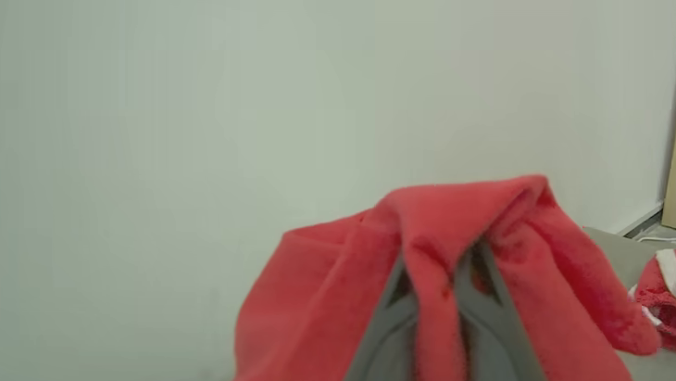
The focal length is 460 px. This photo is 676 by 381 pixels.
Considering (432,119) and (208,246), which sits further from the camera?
(432,119)

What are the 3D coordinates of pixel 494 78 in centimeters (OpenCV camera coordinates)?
(24.0, -17.6, 67.3)

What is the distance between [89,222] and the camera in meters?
0.443

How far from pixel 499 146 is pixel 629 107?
0.458 metres

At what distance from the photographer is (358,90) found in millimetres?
556

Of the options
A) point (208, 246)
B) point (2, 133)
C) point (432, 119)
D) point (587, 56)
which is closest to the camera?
point (2, 133)

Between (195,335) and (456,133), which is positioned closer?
(195,335)

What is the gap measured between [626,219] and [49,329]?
1.126 meters

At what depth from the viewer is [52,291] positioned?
440 millimetres

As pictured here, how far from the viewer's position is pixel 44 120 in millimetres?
411

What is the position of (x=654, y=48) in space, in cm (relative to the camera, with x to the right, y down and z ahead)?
(73.5, -33.8, 93.5)

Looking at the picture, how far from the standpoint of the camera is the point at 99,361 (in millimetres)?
472

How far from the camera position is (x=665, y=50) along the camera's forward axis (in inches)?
38.11

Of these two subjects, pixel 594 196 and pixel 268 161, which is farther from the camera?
pixel 594 196

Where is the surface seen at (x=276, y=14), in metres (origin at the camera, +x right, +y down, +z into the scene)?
(-0.063, -0.182, 0.489)

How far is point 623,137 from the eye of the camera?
932 mm

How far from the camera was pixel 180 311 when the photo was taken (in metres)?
0.501

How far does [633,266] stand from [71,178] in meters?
0.556

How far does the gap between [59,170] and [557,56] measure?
0.725 meters

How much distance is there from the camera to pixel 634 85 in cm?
91.4

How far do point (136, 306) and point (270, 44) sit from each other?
0.292m

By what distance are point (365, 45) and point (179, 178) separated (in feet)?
0.841

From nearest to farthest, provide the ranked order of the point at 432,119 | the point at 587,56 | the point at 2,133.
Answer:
the point at 2,133 → the point at 432,119 → the point at 587,56
